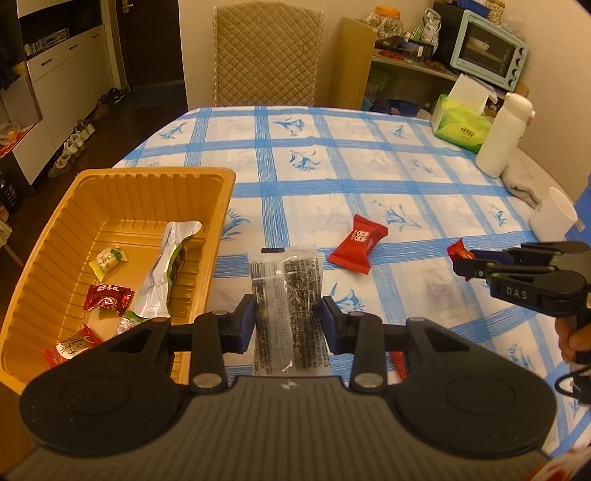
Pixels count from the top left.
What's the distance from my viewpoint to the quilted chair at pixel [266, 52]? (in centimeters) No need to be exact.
Estimated at 92 cm.
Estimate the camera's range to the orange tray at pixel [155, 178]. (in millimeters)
Somewhere near 283 mm.
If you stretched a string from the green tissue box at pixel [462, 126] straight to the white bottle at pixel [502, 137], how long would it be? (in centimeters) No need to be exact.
The distance is about 11 cm.
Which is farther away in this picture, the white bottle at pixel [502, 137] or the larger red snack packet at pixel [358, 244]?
The white bottle lies farther out.
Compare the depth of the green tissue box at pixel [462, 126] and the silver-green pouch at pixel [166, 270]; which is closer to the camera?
The silver-green pouch, it seems.
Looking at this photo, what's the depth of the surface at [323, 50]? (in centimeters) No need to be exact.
109 cm, roughly.
